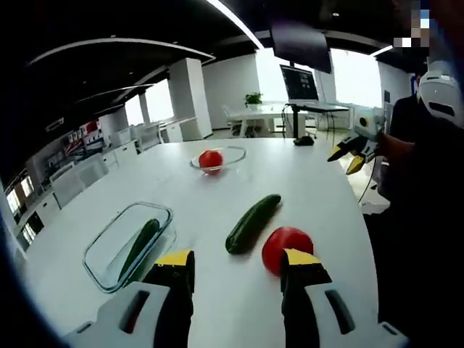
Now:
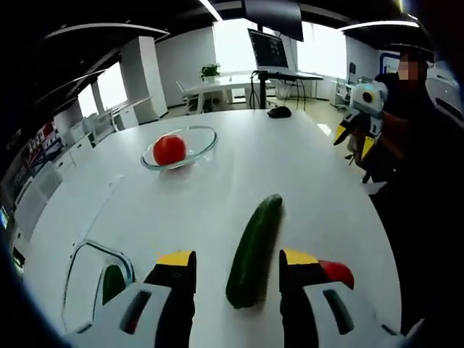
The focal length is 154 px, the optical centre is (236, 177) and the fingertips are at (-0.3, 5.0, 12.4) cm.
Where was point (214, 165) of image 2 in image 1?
[242, 175]
